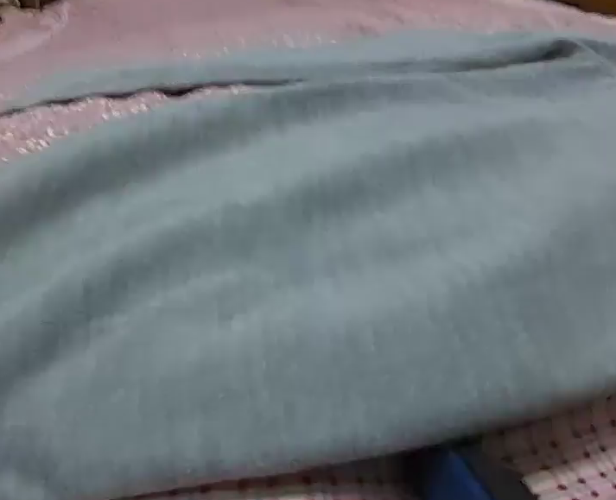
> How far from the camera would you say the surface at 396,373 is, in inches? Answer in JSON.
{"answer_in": 3.9}
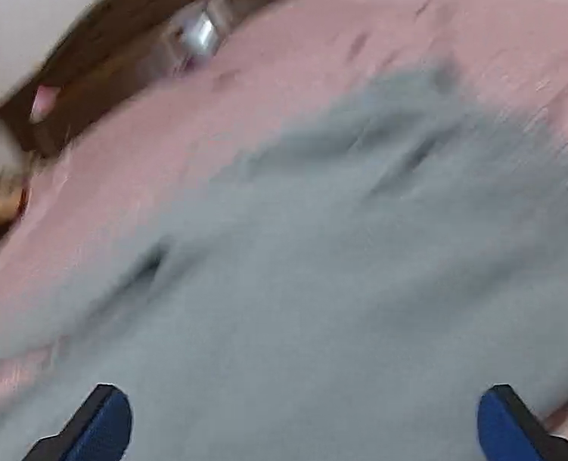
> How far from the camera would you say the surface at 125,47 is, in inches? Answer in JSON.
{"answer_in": 79.4}
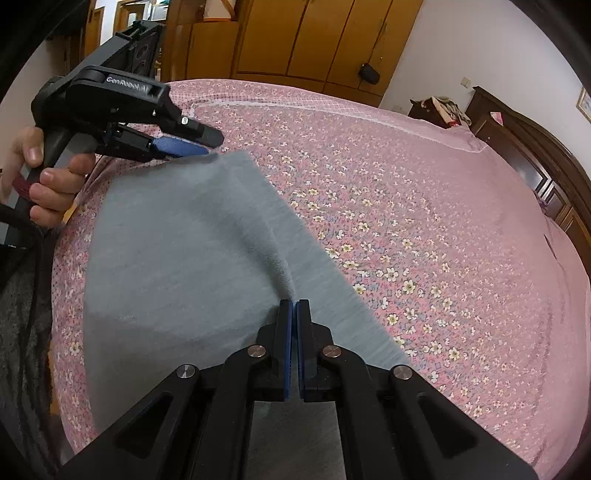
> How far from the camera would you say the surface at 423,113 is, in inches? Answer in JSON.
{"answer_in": 55.9}
